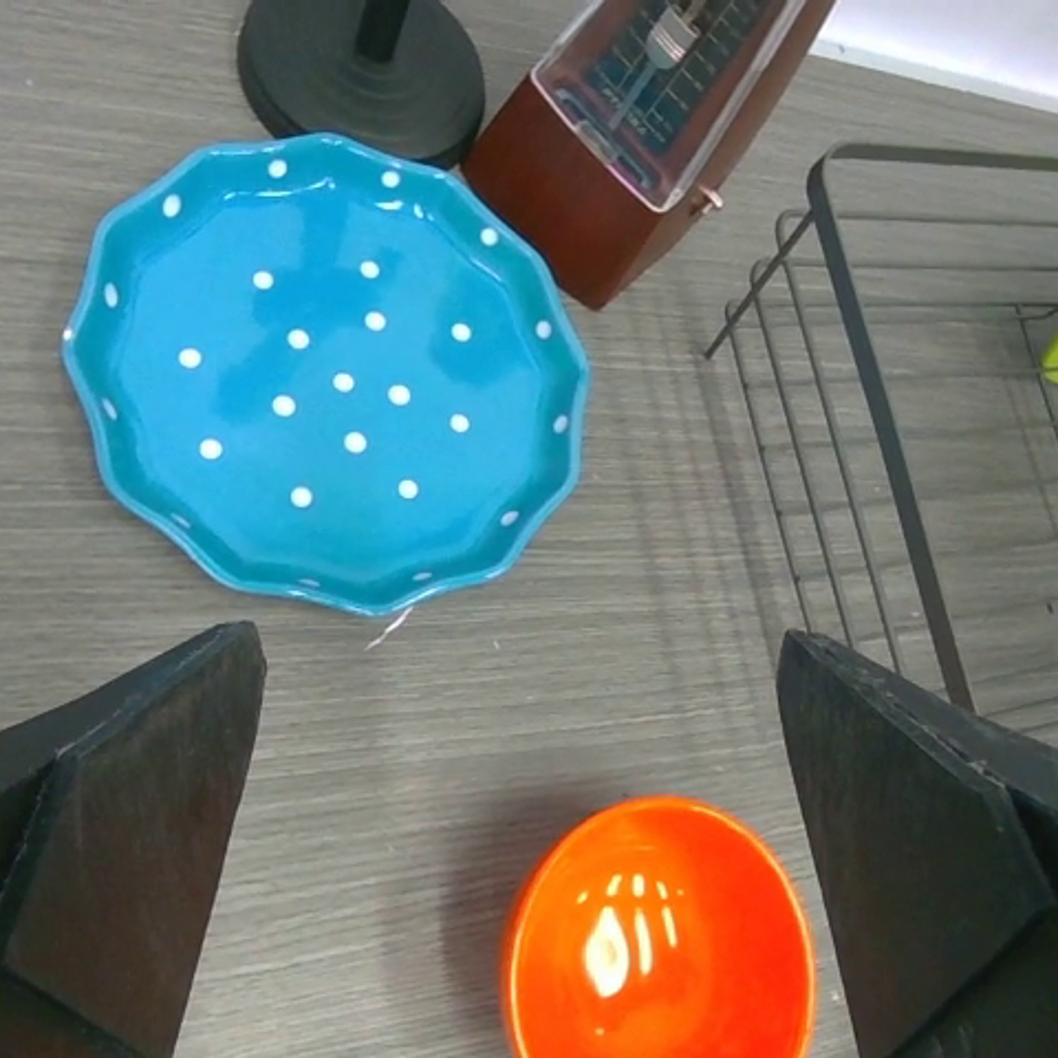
Prompt: In the wrist camera image, which vertical direction is the orange bowl at (660, 942) from the blue white-dotted scalloped plate at (329, 373)? Reply with down or up.
Response: down

Prompt: Toward the blue white-dotted scalloped plate at (329, 373): must the brown metronome at (613, 142) shift left or right in the frame?
Response: left

Prompt: Which horizontal direction in the frame leads the orange bowl at (660, 942) to the blue white-dotted scalloped plate at (329, 373)?
Response: left

